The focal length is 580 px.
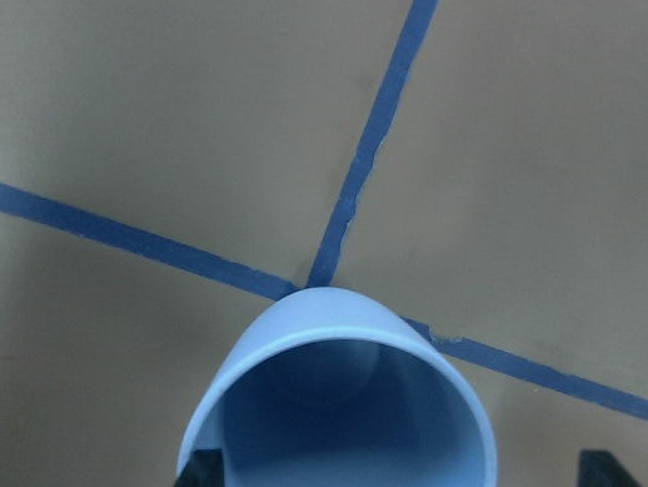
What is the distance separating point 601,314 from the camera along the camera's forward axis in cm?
26.5

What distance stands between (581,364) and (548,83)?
5.12 inches

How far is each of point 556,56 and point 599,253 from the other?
0.296 feet

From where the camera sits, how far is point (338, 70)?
235mm

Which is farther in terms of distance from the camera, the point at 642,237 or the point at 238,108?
the point at 642,237

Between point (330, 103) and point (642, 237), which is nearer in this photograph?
point (330, 103)

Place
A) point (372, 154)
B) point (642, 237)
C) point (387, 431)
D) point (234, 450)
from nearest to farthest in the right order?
1. point (234, 450)
2. point (387, 431)
3. point (372, 154)
4. point (642, 237)

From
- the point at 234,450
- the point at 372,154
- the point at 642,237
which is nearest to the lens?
the point at 234,450

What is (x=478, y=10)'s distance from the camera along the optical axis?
240 mm

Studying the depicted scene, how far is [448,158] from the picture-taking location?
0.246m

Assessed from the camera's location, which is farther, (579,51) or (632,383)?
(632,383)

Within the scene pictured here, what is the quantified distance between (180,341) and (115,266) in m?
0.039

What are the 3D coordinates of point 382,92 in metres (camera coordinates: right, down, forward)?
(0.024, -0.062, 0.238)

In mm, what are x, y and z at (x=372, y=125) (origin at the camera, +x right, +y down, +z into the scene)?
(20, -48, 239)

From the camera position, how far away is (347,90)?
23.6 centimetres

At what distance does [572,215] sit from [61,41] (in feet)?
0.723

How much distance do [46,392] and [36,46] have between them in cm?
13.2

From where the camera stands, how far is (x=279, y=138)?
0.235 meters

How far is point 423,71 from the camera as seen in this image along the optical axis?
0.240 m

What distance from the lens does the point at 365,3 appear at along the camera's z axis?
0.233m

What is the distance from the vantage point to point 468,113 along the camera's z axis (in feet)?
0.803

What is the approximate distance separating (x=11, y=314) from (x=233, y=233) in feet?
0.294

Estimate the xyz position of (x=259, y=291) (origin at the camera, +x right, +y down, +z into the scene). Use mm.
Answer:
(-27, 20, 241)
